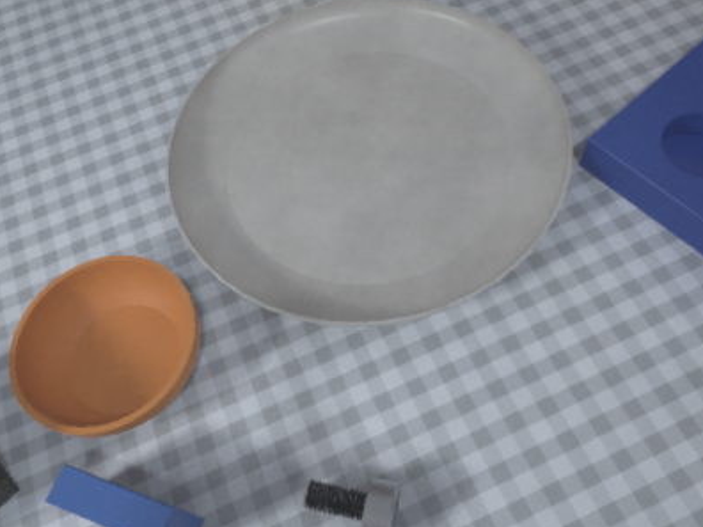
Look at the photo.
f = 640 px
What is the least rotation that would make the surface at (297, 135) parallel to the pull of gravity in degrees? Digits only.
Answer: 90
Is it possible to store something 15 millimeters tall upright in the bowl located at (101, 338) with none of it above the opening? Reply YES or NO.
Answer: YES
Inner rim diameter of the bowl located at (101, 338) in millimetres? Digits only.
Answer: 101
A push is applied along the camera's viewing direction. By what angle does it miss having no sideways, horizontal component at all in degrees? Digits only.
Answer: 28
